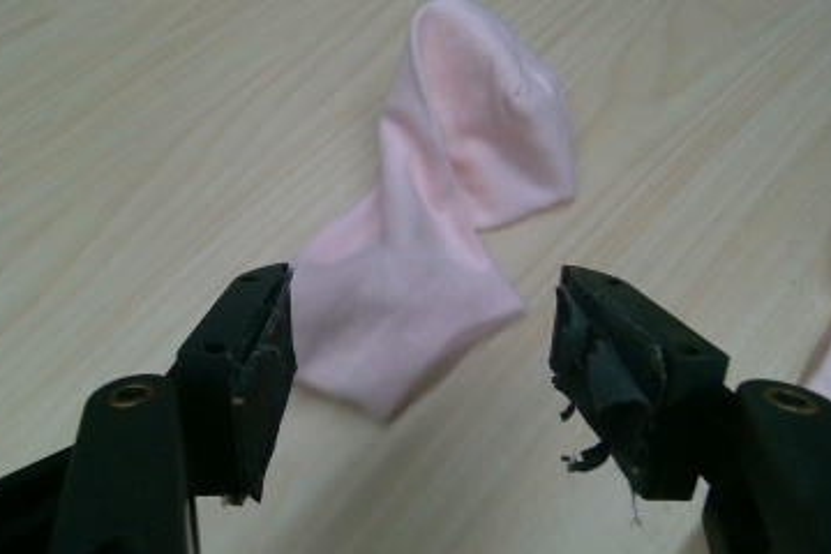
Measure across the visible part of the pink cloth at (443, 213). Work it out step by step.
Physical size ≈ 13.0 cm
Edge pixels: (349, 401), (525, 50)
Size in pixels = √((525 - 349)² + (401 - 50)²) = 393 px
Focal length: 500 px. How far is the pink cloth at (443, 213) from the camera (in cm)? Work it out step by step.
Distance = focal length × physical size / size in pixels = 500 × 13.0 / 393 = 16.5 cm
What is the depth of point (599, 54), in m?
0.22
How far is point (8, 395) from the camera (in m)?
0.17
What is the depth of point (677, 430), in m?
0.07
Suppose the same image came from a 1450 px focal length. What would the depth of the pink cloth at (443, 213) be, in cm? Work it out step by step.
Distance = focal length × physical size / size in pixels = 1450 × 13.0 / 393 = 48.0 cm
